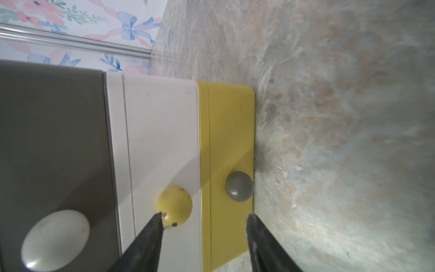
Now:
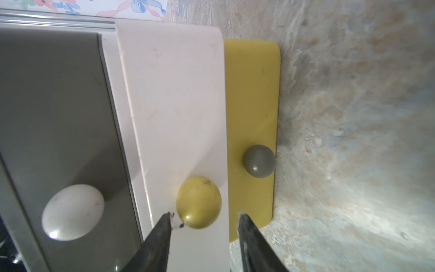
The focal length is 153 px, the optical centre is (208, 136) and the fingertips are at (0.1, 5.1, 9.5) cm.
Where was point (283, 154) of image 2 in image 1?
[258, 183]
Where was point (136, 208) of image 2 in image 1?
[120, 235]
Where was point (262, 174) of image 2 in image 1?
[242, 198]
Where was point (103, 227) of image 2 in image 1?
[88, 257]
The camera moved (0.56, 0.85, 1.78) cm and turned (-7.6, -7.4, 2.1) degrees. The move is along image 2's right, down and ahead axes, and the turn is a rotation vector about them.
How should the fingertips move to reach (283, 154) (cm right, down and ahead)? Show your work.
In image 1: (258, 183)
Lens distortion: small
Without the rotation = (258, 183) rotated by (7.6, 7.4, -2.1) degrees = (280, 161)
Disparity in y = 161 - 154 = 7 px, too small to triangulate
Estimated depth ≈ 15.9 cm
Right of the camera = (x - centre x) * depth / focal length = (283 - 208) * 15.9 / 153 = 7.8 cm
Down from the camera = (y - centre y) * depth / focal length = (154 - 136) * 15.9 / 153 = 1.9 cm
Offset = (right, down, depth) - fingertips = (7.8, 1.9, 15.9) - (0.1, 5.1, 9.5) = (7.7, -3.2, 6.4) cm
Would the fingertips close on that exact spot? no
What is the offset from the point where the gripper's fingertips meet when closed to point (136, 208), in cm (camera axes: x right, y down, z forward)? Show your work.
In image 1: (120, 235)
Lens distortion: small
Without the rotation = (120, 235) rotated by (7.6, 7.4, -2.1) degrees = (152, 206)
Disparity in x = 152 - 136 = 16 px
Pixels from centre = 152 - 208 = -56 px
Depth = (focal length * move right - pixels from centre * move ahead) / disparity = (153 * 0.56 - (-56) * 1.78) / 16 = (85.68 - (-99.68)) / 16 = 185.36 / 16 = 11.6 cm
Right of the camera ≈ -5.4 cm
Down from the camera ≈ 5.1 cm
Offset = (right, down, depth) - fingertips = (-5.4, 5.1, 11.6) - (0.1, 5.1, 9.5) = (-5.5, 0.0, 2.1) cm
Would the fingertips close on that exact spot? no
